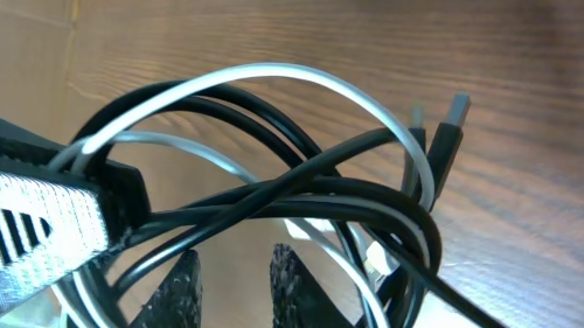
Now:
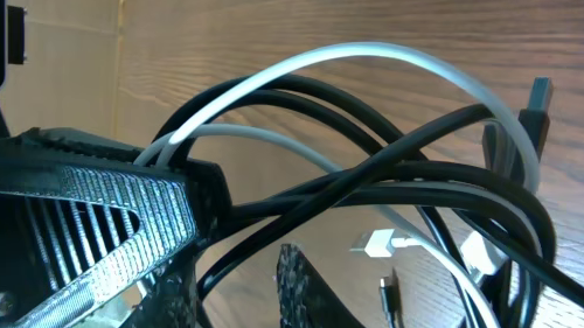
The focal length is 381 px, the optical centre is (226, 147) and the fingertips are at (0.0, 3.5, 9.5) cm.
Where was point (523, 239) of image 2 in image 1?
[416, 252]
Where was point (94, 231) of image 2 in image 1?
[2, 236]
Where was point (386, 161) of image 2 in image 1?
[303, 175]
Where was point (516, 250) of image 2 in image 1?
[408, 261]
